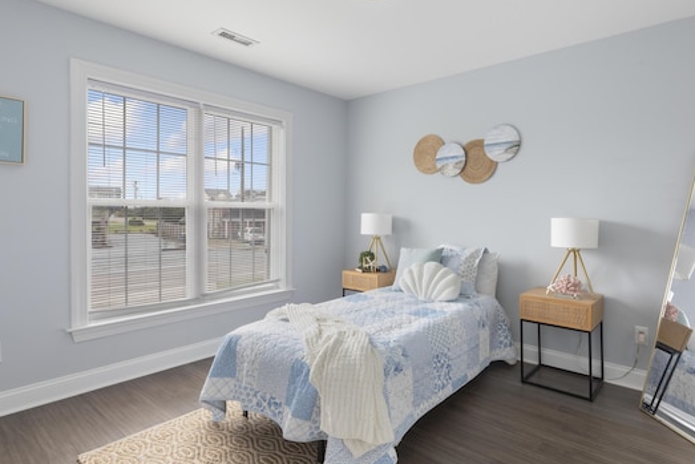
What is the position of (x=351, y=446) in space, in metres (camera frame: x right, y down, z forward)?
(0.02, 0.92, 1.71)

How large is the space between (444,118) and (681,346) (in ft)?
8.49

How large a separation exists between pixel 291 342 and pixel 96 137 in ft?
7.10

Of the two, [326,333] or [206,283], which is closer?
[326,333]

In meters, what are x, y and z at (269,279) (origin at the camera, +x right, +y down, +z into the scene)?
(-0.79, 0.49, 4.12)

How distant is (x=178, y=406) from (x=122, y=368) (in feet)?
2.30

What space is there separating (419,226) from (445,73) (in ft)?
4.93

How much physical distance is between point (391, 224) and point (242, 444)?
2.50m

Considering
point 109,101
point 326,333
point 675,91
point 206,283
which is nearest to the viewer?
point 326,333

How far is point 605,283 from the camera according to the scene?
2.88 m

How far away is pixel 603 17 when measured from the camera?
252 cm

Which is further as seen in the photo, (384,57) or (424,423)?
(384,57)

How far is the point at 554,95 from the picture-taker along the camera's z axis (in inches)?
121

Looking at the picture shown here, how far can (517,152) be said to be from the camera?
3304 mm

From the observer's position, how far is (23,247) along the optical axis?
2.67m

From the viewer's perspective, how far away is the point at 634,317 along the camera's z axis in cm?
276

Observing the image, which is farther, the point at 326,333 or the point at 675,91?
the point at 675,91

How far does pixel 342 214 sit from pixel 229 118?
166cm

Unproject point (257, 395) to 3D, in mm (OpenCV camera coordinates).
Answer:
(-474, 870, 2157)

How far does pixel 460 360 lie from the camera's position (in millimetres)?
2587

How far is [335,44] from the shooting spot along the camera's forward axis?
10.2 feet

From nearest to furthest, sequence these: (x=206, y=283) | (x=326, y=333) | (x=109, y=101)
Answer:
(x=326, y=333) < (x=109, y=101) < (x=206, y=283)

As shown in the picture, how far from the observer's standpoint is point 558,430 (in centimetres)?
225
